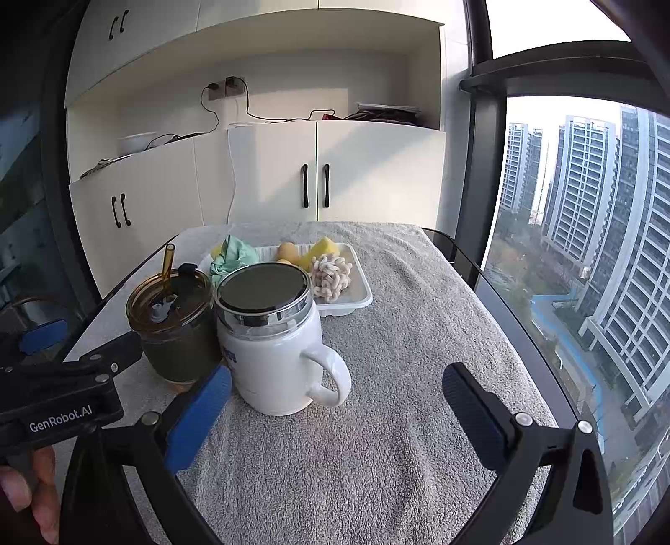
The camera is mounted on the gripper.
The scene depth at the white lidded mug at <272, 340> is 170 millimeters.
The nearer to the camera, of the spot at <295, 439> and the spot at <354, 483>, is the spot at <354, 483>.
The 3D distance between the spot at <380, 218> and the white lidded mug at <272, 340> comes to 671 millimeters.
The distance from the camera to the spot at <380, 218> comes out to 763 millimeters.
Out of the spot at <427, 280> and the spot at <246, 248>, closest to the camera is the spot at <246, 248>.
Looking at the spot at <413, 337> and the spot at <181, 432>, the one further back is the spot at <413, 337>.
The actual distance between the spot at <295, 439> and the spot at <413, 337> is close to 189 millimeters.
